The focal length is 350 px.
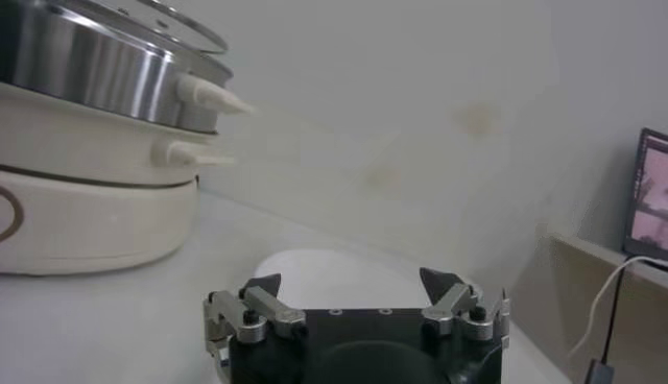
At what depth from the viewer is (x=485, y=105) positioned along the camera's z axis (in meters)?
0.699

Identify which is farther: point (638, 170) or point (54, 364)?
point (638, 170)

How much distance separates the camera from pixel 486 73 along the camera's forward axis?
2.258ft

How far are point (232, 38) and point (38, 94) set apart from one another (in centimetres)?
49.9

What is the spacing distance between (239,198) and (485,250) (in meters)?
0.544

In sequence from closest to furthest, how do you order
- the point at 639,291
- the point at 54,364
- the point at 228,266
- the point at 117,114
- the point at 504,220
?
1. the point at 54,364
2. the point at 117,114
3. the point at 228,266
4. the point at 639,291
5. the point at 504,220

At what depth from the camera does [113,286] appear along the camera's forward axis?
12.10 inches

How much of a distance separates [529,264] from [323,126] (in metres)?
0.548

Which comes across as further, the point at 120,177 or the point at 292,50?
the point at 292,50

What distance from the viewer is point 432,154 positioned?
71.4 cm

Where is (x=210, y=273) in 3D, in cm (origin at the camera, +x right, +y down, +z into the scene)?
(-14.3, 8.6, 38.9)

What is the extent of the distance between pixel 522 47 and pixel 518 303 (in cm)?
55.1

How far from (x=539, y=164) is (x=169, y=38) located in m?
0.721

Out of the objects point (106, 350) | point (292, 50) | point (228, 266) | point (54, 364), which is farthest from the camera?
point (292, 50)

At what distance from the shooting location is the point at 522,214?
0.742m

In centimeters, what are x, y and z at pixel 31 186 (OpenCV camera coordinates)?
(-22.5, -0.9, 25.1)

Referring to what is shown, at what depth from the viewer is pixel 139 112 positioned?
0.916ft

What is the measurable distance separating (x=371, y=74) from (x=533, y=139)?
1.203ft

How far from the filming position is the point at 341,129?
70.1 centimetres

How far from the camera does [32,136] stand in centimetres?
24.4

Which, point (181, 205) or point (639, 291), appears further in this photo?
point (639, 291)

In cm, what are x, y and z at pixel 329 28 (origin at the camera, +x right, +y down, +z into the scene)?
(-1.4, -33.1, 66.9)

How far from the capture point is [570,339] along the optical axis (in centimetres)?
77.9
